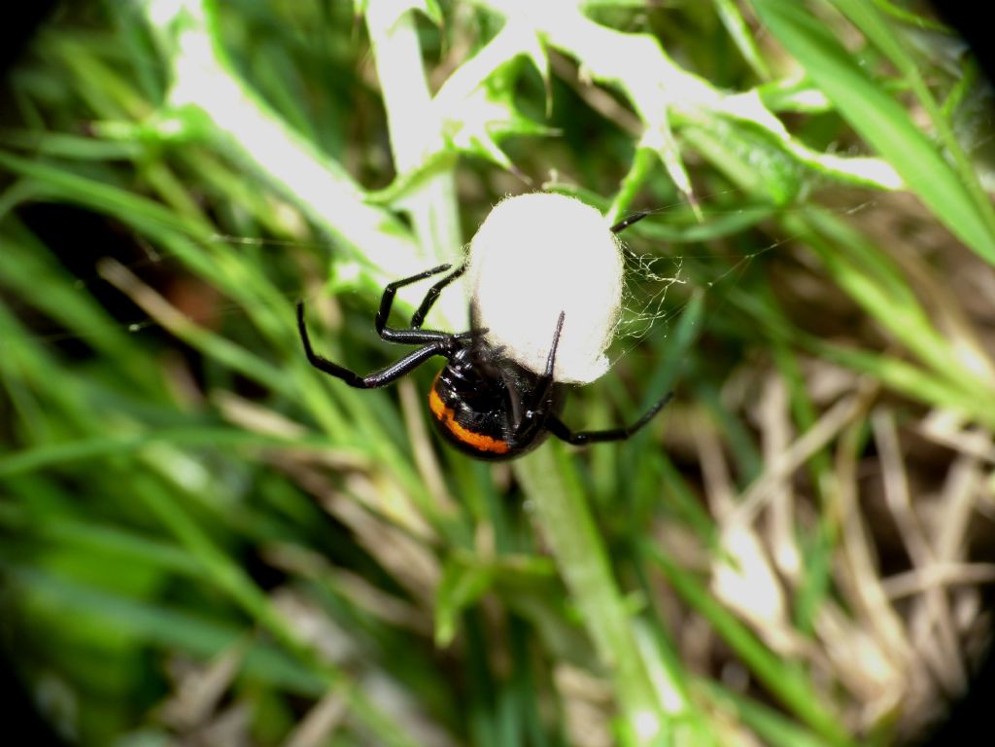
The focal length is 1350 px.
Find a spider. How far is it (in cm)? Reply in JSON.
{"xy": [475, 379], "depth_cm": 11.2}
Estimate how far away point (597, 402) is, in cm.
15.0
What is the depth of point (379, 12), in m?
0.099
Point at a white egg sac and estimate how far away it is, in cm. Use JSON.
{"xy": [547, 284], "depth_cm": 9.3}
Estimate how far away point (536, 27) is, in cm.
9.8
